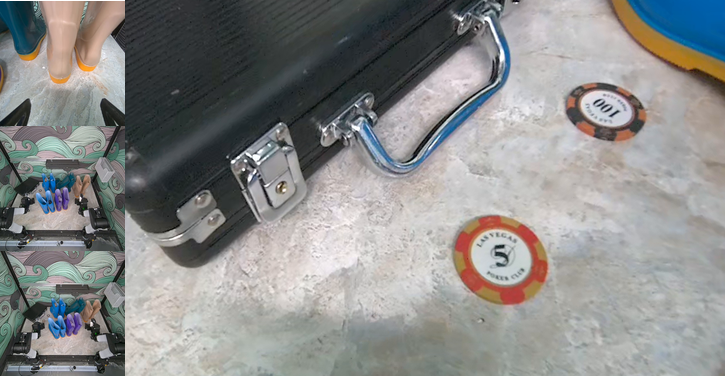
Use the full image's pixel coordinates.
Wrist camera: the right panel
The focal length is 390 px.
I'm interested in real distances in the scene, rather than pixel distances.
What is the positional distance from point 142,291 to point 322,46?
0.133m

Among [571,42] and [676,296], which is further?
[571,42]

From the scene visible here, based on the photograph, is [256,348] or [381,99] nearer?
[256,348]

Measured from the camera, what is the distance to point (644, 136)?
0.234m

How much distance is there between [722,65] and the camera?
0.239 metres

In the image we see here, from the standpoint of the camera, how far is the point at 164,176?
12.9cm

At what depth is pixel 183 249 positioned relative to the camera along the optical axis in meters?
0.150

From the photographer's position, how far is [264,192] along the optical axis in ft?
0.533

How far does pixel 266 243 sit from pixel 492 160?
123 millimetres

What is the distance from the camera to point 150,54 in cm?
15.9

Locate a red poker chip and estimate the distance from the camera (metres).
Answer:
(501, 258), 0.186 metres

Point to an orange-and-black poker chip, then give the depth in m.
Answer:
(605, 113), 0.242 m

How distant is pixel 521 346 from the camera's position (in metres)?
0.165

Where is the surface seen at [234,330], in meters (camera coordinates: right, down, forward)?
(-0.082, 0.058, 0.158)

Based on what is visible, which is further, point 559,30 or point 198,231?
point 559,30

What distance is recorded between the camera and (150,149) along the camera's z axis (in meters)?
0.129

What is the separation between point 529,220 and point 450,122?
0.063 meters

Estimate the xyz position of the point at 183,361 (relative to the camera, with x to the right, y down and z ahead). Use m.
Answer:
(-0.101, 0.068, 0.150)
